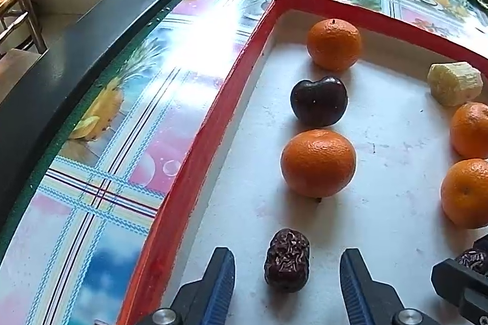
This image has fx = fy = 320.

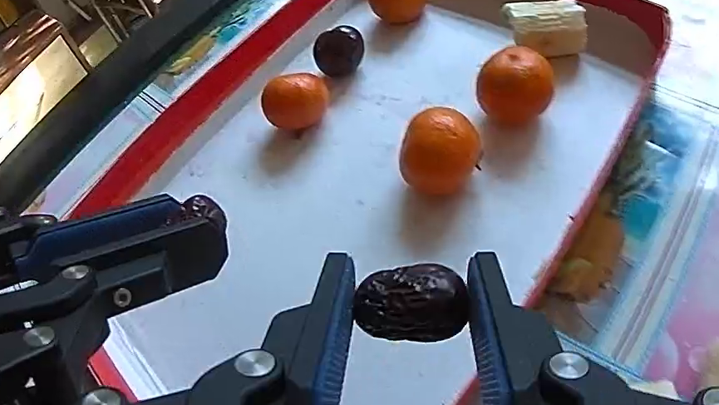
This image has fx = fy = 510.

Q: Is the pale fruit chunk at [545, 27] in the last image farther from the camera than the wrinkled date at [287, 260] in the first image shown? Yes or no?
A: Yes.
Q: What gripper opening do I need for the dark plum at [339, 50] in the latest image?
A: 2.8 centimeters.
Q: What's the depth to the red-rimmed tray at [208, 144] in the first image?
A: 13.8 centimeters.
